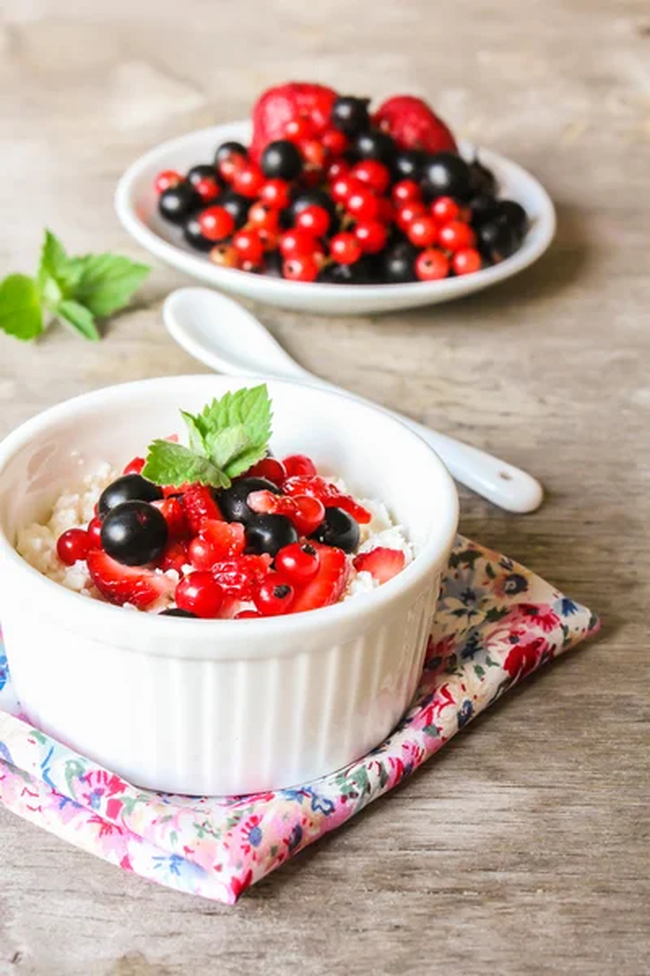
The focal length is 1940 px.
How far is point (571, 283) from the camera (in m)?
0.59
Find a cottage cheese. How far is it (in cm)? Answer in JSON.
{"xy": [88, 498], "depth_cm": 40.4}
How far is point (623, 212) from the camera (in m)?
0.64
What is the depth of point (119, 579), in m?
0.38
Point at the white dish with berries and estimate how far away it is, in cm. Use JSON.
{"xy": [337, 207], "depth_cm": 55.1}
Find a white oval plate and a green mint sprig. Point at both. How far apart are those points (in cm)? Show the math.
White oval plate: pixel (301, 291), depth ≈ 53.1 cm
Green mint sprig: pixel (215, 441), depth ≈ 39.3 cm
Difference across the image ≈ 4.7 cm
Depth difference = 53.1 - 39.3 = 13.8 cm
Total distance = √(difference across the image² + depth difference²) = √(4.7² + 13.8²) = 14.6 cm
